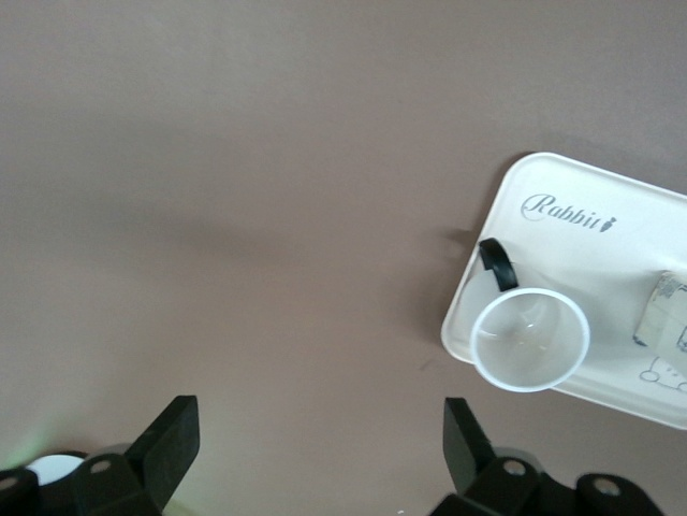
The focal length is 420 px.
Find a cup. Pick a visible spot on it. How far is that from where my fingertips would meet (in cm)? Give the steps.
Where the fingertips would meet: pixel (320, 420), depth: about 16.4 cm
Cup: pixel (528, 330), depth: about 42.5 cm
Ahead = object depth - fingertip depth = 42.5 - 16.4 = 26.1 cm
Right of the fingertips: about 19.7 cm
Down from the fingertips: about 0.7 cm
Distance = sqrt(ahead^2 + right^2 + down^2) = sqrt(26.1^2 + 19.7^2 + 0.7^2) = 32.7 cm
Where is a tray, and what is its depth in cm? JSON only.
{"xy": [602, 231], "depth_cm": 39.1}
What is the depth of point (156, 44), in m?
0.382
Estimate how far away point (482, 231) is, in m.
0.396
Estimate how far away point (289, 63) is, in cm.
37.7
